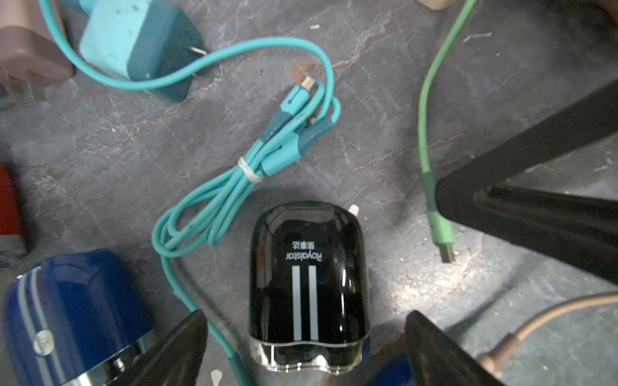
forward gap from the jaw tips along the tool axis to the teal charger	65 millimeters
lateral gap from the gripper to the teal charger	left: 83 millimeters
